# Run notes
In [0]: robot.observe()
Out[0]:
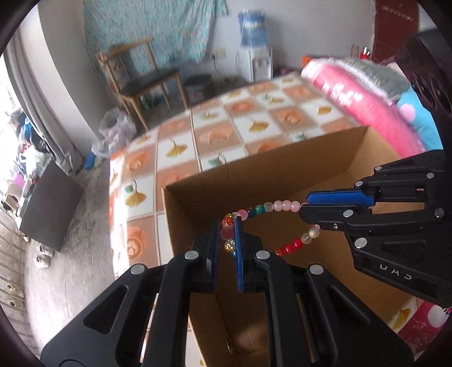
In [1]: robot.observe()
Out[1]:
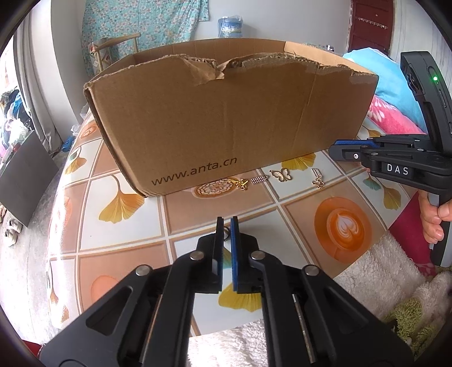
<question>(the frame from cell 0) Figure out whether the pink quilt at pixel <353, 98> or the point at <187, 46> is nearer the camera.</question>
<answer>The pink quilt at pixel <353, 98></answer>
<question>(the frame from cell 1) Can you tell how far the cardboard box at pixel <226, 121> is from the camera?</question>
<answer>~11.7 centimetres</answer>
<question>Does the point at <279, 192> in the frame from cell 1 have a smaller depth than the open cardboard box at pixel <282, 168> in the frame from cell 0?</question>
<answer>Yes</answer>
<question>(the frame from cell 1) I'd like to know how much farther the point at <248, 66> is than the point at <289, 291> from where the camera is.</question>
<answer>~3.5 centimetres</answer>
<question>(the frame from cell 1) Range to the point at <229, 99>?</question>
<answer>~10.4 centimetres</answer>
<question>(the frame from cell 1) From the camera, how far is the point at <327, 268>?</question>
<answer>~10.4 centimetres</answer>
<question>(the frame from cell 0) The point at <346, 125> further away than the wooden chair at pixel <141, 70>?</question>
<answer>No</answer>
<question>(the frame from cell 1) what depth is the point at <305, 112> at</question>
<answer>~13.5 centimetres</answer>
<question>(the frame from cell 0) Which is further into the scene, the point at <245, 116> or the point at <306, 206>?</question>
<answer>The point at <245, 116></answer>
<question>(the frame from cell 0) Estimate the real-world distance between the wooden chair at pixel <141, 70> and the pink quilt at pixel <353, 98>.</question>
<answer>~167.0 centimetres</answer>
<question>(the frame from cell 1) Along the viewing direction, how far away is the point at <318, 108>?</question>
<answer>~13.7 centimetres</answer>
